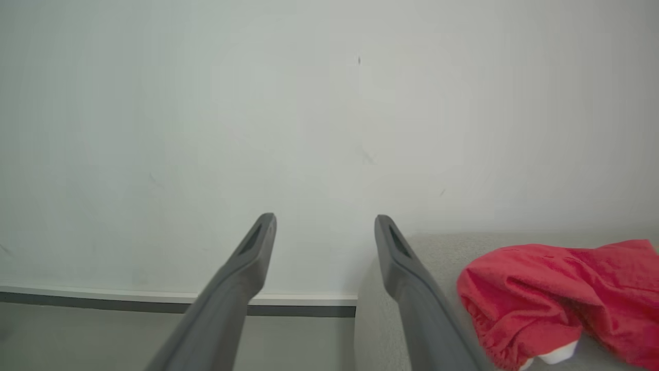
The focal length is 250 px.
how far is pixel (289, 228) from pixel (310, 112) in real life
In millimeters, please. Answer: 248 mm
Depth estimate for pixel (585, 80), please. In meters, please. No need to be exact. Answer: 0.42 m
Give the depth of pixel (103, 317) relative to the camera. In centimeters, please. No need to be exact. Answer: 64 cm
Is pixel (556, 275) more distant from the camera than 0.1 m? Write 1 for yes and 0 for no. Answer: 1
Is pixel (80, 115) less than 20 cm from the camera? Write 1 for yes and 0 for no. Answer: 0
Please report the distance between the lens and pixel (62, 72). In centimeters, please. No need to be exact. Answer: 42 cm
